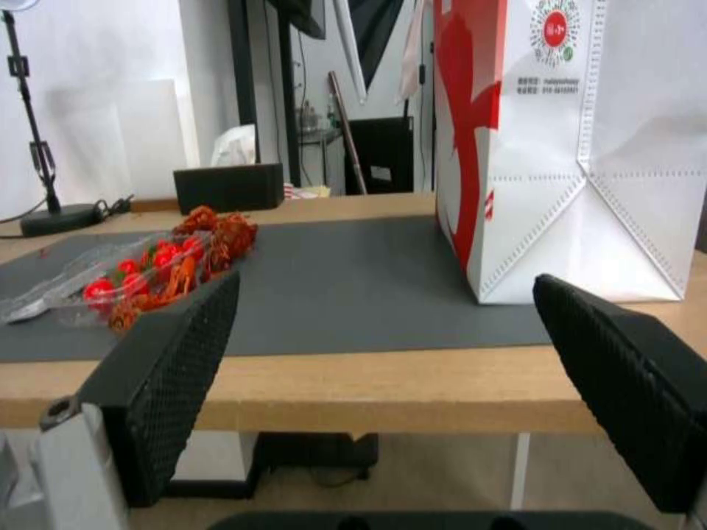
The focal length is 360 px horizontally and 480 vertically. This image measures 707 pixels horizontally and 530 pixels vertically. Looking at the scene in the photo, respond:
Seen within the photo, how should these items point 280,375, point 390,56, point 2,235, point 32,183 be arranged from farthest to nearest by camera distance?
point 390,56 > point 32,183 > point 2,235 > point 280,375

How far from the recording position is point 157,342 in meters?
0.084

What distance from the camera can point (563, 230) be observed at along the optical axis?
0.337m

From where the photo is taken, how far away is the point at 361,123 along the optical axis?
111.95 inches

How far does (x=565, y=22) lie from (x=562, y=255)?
155 mm

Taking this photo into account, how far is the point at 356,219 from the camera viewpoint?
2.270 feet

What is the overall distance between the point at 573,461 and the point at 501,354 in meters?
1.218

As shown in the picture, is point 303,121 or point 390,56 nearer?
point 303,121

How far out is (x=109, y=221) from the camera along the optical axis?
2.730 ft

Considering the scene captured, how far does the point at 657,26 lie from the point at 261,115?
1046 mm

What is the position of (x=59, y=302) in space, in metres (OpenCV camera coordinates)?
(-0.310, 0.031, 0.371)

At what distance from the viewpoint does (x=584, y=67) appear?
310 mm

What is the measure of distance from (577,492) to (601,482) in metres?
0.097

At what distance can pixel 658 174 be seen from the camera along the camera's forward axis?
1.039ft

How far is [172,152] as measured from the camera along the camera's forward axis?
87.5 centimetres

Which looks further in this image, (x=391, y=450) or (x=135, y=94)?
(x=391, y=450)

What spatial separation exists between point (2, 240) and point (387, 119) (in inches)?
93.55

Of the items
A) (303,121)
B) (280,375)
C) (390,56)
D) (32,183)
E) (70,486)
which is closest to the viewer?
(70,486)

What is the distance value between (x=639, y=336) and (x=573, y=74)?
11.57 inches

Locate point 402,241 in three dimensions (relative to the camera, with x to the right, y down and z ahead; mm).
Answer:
(74, -25, 554)

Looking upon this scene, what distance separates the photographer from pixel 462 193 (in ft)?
1.306

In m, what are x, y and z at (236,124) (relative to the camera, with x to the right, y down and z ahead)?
(-0.364, -0.320, 1.093)

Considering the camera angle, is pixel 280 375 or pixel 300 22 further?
pixel 300 22
